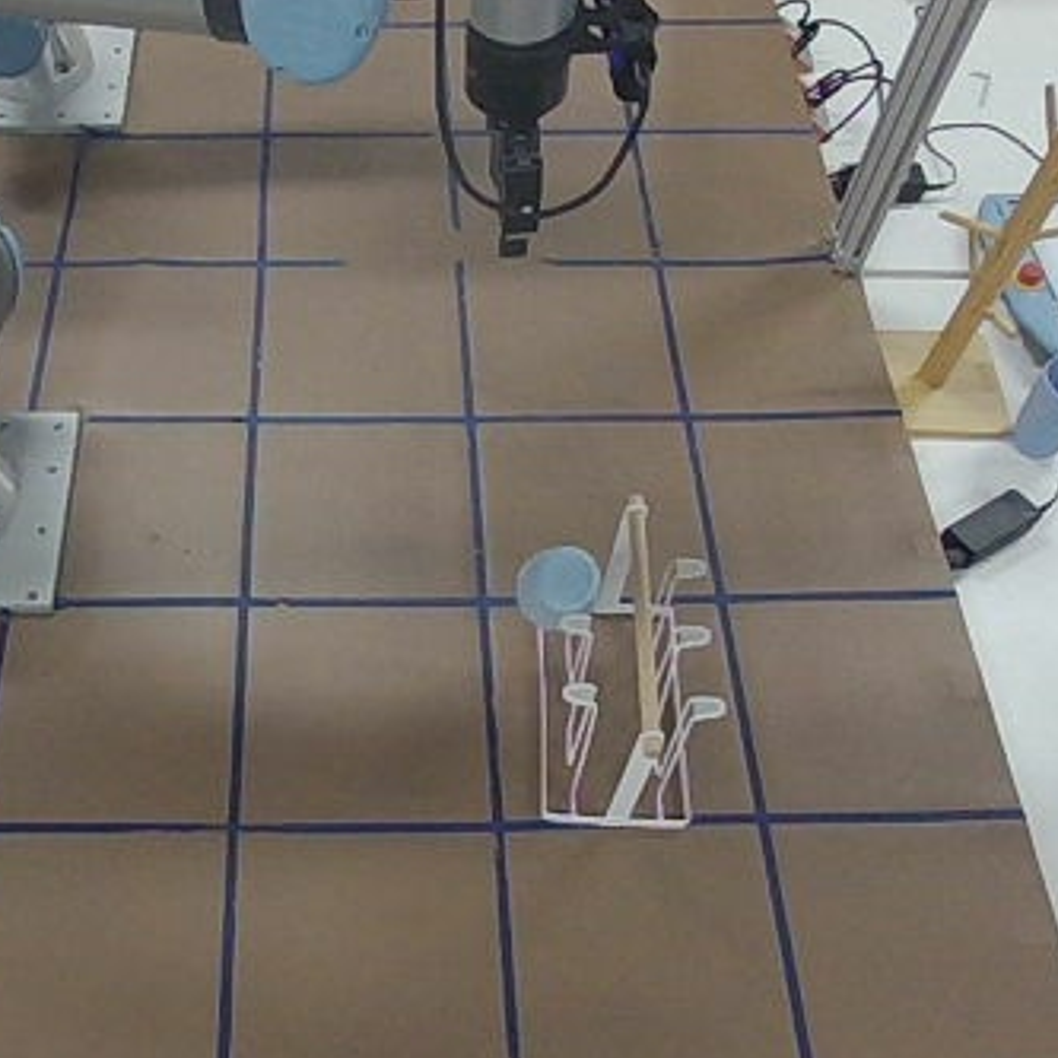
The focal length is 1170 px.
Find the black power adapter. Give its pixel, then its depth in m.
(986, 529), 1.285 m
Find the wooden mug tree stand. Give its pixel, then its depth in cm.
(961, 376), 140.0 cm
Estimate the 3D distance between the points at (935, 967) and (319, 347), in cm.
89.3
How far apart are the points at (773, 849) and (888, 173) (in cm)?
77.4
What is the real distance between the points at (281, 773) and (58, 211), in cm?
82.3
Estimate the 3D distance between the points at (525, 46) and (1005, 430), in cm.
88.5
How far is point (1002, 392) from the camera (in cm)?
140.1
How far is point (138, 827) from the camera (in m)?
1.061
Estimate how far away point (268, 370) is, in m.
1.338
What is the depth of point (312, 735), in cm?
110.8
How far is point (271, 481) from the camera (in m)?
1.255
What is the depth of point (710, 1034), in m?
0.968
